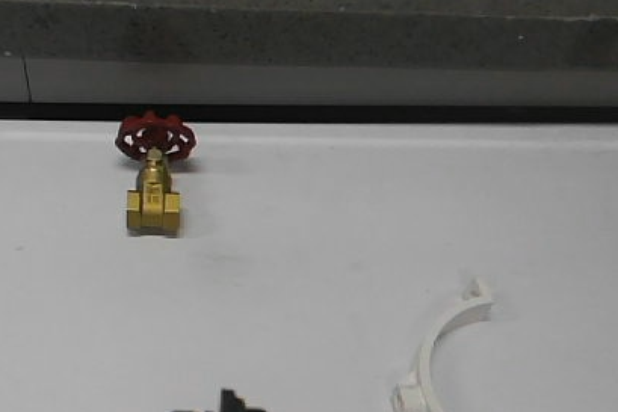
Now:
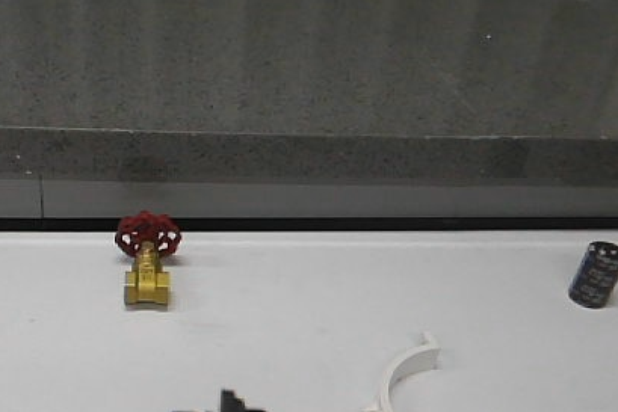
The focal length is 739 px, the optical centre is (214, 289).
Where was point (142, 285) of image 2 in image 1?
[148, 208]
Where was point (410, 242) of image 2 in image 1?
[468, 140]
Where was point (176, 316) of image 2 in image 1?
[187, 244]
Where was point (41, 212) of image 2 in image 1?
[28, 94]
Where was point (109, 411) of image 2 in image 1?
[108, 373]
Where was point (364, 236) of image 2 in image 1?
[414, 130]
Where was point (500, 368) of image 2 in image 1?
[561, 322]
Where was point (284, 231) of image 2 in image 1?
[318, 123]
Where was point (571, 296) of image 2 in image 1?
out of view
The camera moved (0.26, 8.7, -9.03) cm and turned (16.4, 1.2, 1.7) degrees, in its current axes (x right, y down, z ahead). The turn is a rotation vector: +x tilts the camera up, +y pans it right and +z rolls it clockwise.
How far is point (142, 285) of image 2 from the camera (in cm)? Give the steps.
In image 1: (148, 208)
Lens distortion: small
Corrected for the turn = (148, 208) rotated by (-16.4, -1.2, -1.7) degrees = (132, 424)
Shift in y = 424 - 285 = 139 px
Pixels from centre = 424 - 289 = 135 px
Depth = (focal length * move down - pixels from centre * move ahead) / shift = (739 * 8.7 - 135 * (-9.03)) / 139 = (6429.3 - (-1219.05)) / 139 = 7648.35 / 139 = 55.0 cm
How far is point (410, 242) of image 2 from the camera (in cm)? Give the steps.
In image 1: (468, 140)
Lens distortion: small
Corrected for the turn = (468, 140) rotated by (-16.4, -1.2, -1.7) degrees = (445, 347)
Shift in y = 347 - 242 = 105 px
Pixels from centre = 347 - 289 = 58 px
Depth = (focal length * move down - pixels from centre * move ahead) / shift = (739 * 8.7 - 58 * (-9.03)) / 105 = (6429.3 - (-523.74)) / 105 = 6953.04 / 105 = 66.2 cm
